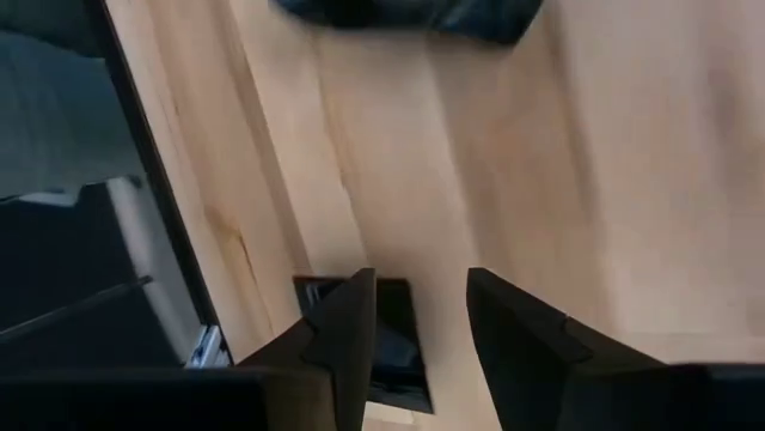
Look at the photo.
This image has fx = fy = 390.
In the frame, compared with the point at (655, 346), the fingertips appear higher.
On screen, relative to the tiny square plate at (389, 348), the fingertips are higher.
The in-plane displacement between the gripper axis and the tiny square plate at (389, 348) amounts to 1 centimetre to the left and 7 centimetres down.
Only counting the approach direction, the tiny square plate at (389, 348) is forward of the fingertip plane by 5 centimetres.
